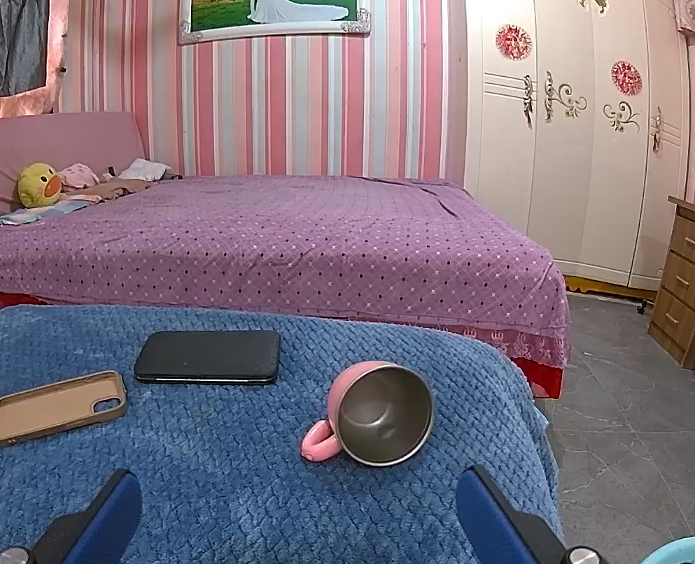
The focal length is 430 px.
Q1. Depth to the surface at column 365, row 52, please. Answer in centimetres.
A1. 260.9 cm.

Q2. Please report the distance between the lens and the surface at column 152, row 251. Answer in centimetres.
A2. 105.7 cm.

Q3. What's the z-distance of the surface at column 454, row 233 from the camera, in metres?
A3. 1.147 m.

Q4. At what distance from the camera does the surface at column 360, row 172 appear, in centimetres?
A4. 287.7 cm.

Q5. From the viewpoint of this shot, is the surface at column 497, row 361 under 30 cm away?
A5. No.

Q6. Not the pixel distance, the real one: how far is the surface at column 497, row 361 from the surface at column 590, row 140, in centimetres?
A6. 225.8 cm.

